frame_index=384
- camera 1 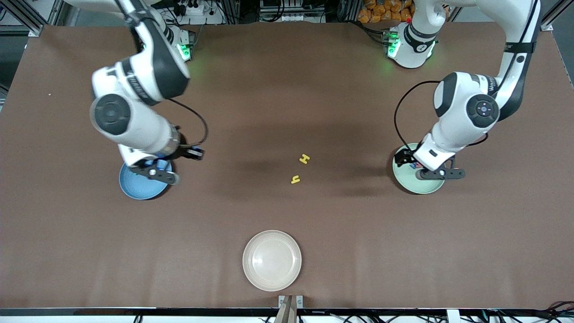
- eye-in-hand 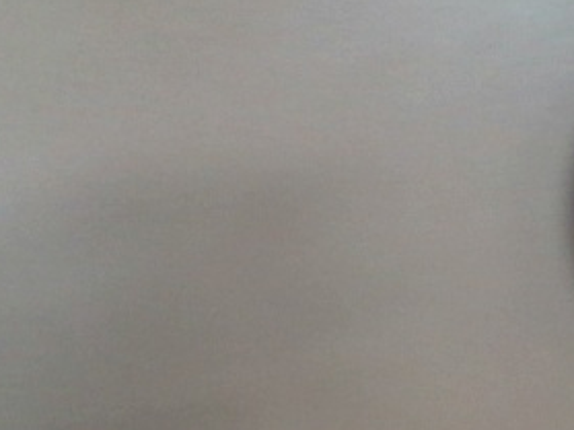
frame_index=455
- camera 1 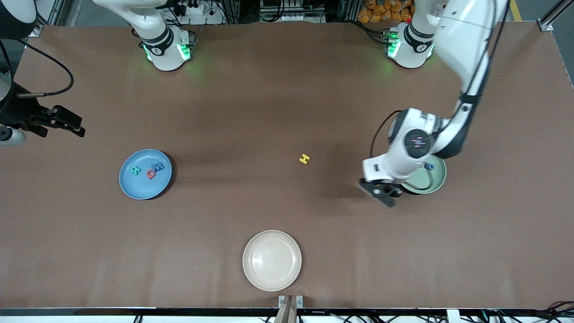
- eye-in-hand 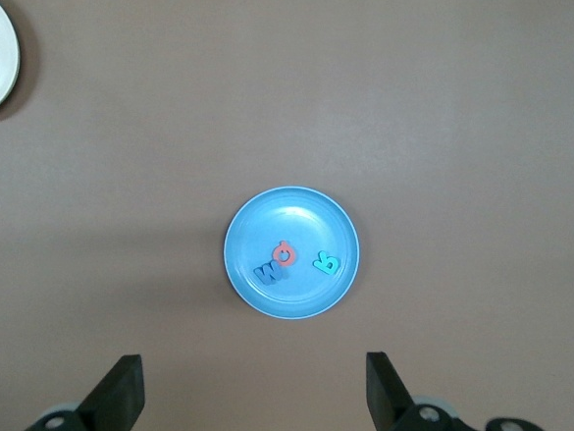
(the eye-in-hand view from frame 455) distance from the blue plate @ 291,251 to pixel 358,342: 17.8 centimetres
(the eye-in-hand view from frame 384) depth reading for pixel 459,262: 39.4 centimetres
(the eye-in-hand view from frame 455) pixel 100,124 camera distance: 56.3 centimetres
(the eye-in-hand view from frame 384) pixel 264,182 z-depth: 39.3 centimetres
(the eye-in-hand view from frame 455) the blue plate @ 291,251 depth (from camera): 56.8 centimetres
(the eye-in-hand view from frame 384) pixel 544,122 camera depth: 38.1 centimetres
